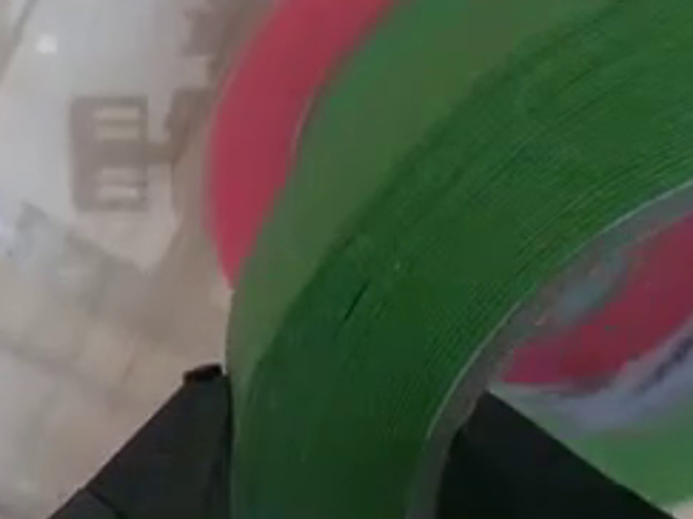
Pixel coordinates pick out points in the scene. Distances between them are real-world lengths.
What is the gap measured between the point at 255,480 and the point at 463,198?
3.2 centimetres

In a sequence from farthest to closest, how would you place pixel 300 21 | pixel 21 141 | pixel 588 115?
pixel 21 141, pixel 300 21, pixel 588 115

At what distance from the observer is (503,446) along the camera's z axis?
85mm

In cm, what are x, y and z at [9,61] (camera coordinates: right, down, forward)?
(-8.3, -4.9, 21.8)

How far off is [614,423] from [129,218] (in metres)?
0.123

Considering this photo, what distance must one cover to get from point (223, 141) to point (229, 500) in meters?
0.129

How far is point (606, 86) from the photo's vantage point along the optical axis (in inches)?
2.92

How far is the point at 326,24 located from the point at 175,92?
0.047 metres

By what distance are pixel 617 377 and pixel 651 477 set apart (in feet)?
0.072

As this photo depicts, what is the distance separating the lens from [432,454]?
0.290ft

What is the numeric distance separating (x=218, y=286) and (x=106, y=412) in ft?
0.150

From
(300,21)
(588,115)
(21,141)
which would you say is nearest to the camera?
(588,115)

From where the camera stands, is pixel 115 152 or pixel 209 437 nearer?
pixel 209 437

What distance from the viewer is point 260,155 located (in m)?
0.202

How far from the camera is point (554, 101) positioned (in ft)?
0.244

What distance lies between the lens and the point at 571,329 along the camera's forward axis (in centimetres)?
21.9

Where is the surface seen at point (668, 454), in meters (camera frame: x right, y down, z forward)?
(0.067, 0.041, 0.203)

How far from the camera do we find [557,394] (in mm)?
213

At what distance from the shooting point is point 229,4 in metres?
0.221

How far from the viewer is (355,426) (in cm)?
8.4

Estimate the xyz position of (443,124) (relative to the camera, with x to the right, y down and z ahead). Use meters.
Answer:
(0.007, -0.011, 0.074)

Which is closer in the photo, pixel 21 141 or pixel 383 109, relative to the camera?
pixel 383 109

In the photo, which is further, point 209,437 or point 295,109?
point 295,109
